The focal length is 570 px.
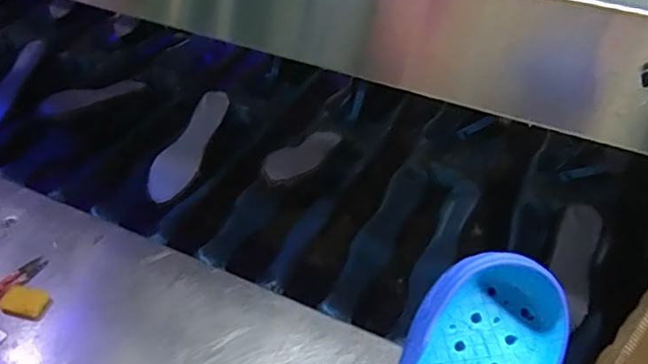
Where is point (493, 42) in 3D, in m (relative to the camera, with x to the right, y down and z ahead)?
(0.213, -0.175, 0.725)

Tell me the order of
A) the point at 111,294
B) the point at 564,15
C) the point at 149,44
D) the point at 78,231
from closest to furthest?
the point at 564,15 → the point at 111,294 → the point at 78,231 → the point at 149,44

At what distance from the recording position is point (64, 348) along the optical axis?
25.38 inches

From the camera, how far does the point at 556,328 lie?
31.9cm

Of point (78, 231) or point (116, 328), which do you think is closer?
point (116, 328)

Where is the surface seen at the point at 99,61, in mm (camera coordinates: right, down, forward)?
(-477, -255, 1203)

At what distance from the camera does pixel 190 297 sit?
0.695 metres

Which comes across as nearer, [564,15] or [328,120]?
[564,15]

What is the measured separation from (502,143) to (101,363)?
767 millimetres

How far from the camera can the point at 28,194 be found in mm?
820

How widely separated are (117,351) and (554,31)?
607 mm

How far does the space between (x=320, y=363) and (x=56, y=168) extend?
586 millimetres

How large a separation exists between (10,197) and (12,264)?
0.131m

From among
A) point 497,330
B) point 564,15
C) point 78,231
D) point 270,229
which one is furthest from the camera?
point 270,229

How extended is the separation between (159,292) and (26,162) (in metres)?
0.411

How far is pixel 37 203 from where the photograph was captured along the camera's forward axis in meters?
0.809

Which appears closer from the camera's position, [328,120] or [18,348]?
[18,348]

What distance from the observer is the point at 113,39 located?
1.284 metres

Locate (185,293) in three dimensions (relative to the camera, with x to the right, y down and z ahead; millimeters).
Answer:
(-172, 138, 700)

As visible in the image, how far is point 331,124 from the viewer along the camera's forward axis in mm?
1043

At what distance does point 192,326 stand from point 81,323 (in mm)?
134

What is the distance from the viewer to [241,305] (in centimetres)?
69.1

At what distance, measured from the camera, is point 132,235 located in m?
0.767
